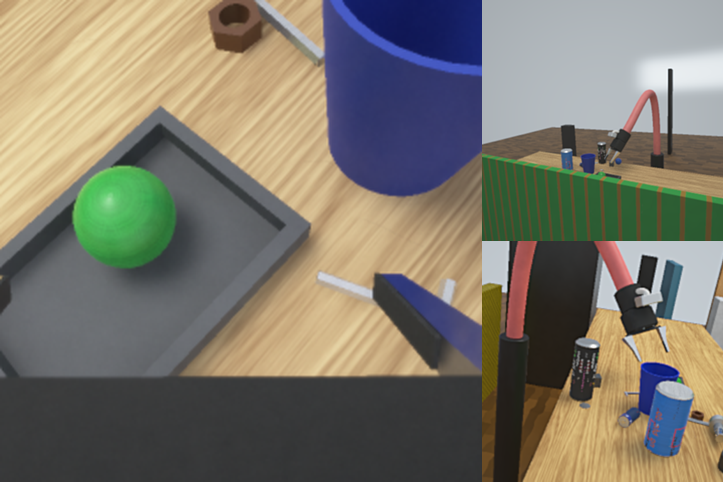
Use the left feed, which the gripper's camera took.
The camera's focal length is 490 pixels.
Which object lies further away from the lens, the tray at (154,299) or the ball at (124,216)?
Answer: That would be the tray.
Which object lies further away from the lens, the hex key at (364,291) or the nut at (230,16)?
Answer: That would be the nut.
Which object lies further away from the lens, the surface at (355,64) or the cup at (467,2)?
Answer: That would be the cup at (467,2).
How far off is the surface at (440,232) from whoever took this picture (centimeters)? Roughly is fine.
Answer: Maybe 22 cm.
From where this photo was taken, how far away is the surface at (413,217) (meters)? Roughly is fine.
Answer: The depth is 0.22 m.
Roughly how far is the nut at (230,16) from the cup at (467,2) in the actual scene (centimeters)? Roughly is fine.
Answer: Straight line: 12 cm.
